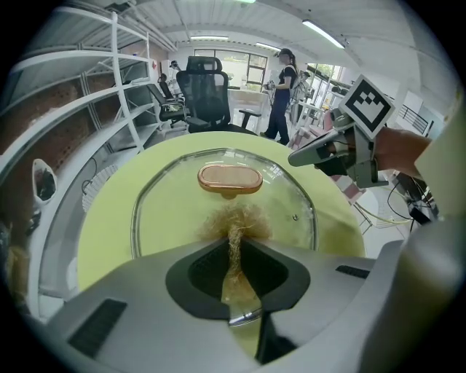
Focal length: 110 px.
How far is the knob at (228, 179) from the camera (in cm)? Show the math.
True size: about 7.1 cm
Opposite edges: (198, 179), (262, 181)
Size in the image = sqrt((262 - 198)^2 + (181 - 179)^2) = 64 px
Distance = focal length * true size / size in the image = 110 * 7.1 / 64 = 12.2 cm
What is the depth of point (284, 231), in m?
0.15
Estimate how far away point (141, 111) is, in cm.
126.3
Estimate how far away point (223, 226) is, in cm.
10.9
